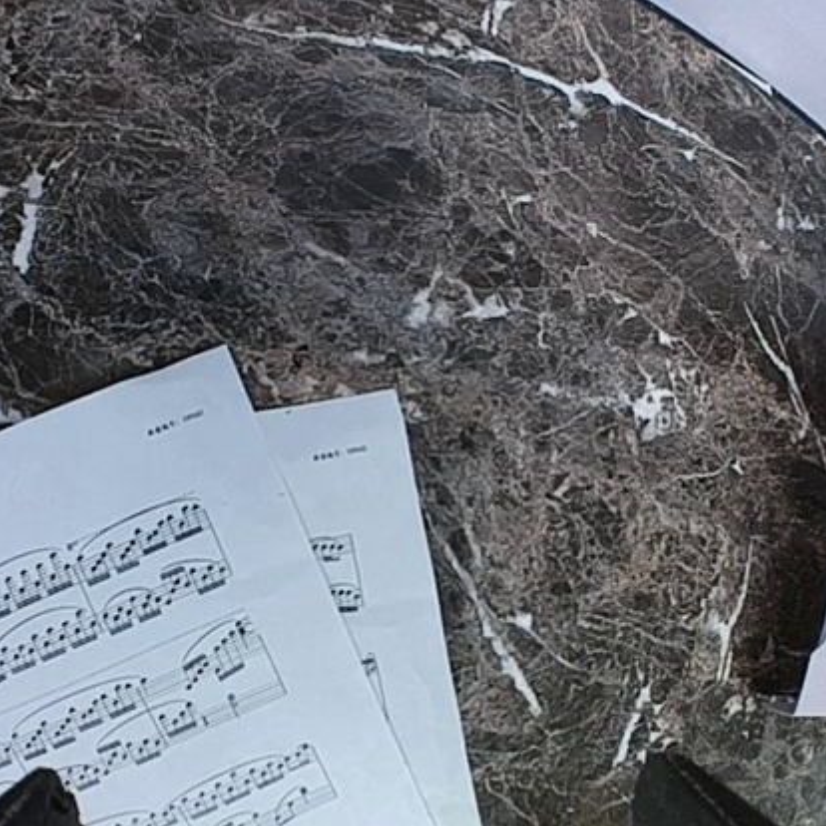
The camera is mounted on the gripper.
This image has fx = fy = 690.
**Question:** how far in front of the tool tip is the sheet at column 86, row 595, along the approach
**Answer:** approximately 10.9 centimeters

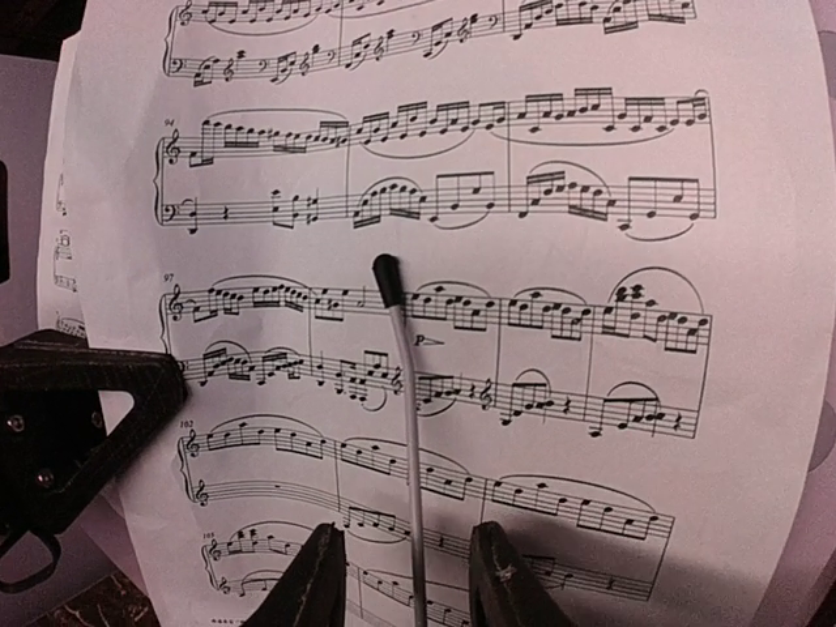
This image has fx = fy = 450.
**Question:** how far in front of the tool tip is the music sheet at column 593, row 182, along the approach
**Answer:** approximately 2.4 centimeters

